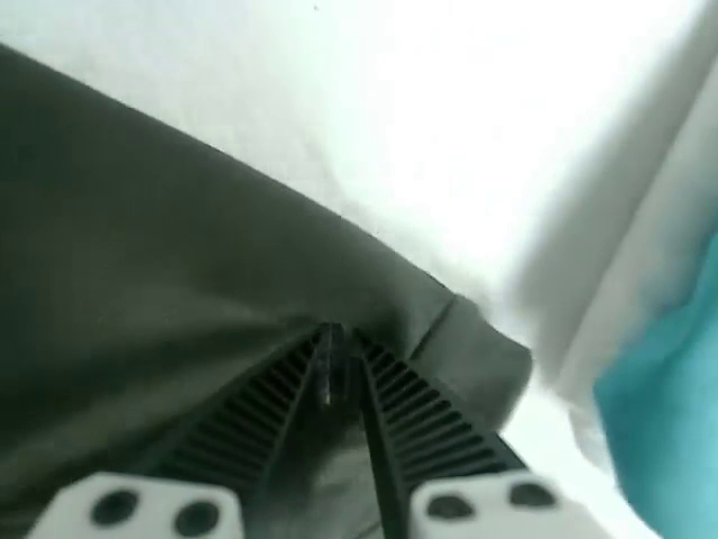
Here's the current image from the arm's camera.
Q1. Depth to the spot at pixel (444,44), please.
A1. 12.6 centimetres

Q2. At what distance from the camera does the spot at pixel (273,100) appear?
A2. 12.8 centimetres

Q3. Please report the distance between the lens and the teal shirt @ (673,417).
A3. 10.6 centimetres

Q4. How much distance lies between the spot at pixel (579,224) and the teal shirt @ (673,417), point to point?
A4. 5.6 centimetres

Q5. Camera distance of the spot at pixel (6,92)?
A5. 11.8 centimetres

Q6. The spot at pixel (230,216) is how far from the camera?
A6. 13.1 centimetres

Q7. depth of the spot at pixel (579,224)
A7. 14.1 centimetres

